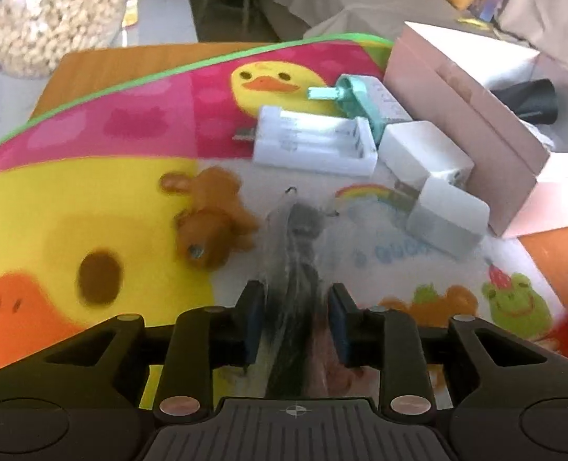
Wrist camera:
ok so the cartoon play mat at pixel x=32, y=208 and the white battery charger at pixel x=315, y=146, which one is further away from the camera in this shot the white battery charger
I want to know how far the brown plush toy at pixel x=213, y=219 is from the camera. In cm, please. 17.1 centimeters
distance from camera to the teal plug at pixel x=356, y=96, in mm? 277 millimeters
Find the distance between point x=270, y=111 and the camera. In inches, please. 10.0 inches
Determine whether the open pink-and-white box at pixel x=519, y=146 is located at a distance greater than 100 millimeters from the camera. yes
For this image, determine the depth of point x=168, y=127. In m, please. 0.251 meters
